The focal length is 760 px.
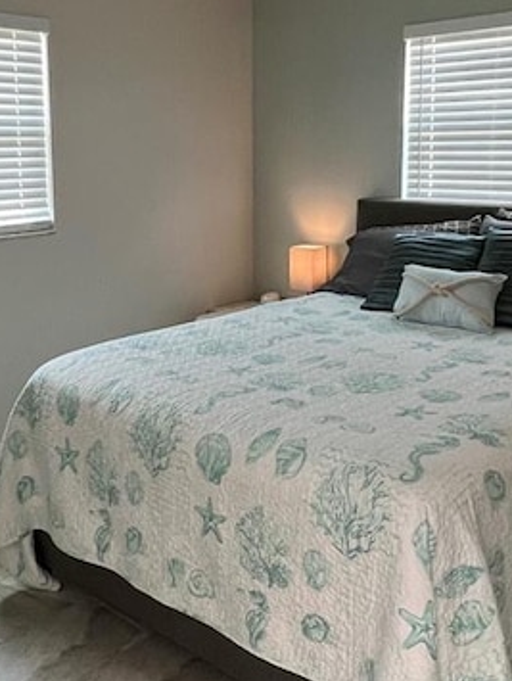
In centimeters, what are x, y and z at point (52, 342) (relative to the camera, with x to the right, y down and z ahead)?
(-101, -1, 370)

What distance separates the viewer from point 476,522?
1.67 meters

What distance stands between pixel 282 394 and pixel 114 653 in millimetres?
956

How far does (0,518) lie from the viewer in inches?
100

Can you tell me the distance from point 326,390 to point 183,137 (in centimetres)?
233

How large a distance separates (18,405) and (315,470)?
115 centimetres

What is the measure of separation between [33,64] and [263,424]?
230 cm

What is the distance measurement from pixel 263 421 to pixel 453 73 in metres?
2.44

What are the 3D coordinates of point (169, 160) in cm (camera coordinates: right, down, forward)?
(-48, -100, 403)

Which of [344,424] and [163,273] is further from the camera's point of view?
[163,273]

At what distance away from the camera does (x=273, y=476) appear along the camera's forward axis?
182cm

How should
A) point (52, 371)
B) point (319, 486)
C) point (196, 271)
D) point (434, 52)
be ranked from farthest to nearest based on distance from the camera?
point (196, 271)
point (434, 52)
point (52, 371)
point (319, 486)

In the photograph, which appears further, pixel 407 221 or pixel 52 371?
pixel 407 221

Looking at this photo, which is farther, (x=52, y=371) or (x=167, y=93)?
(x=167, y=93)

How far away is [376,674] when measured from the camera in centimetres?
168

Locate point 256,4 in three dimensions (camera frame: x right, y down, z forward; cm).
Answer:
(-1, -200, 429)

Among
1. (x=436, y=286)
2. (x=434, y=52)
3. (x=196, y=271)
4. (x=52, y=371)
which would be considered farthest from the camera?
(x=196, y=271)

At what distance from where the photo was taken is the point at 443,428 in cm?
192

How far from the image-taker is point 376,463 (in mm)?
1724

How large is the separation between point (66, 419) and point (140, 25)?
2.34 metres

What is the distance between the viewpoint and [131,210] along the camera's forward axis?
12.8 feet

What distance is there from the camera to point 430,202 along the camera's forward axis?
12.3 feet

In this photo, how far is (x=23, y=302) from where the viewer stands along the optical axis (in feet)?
11.6
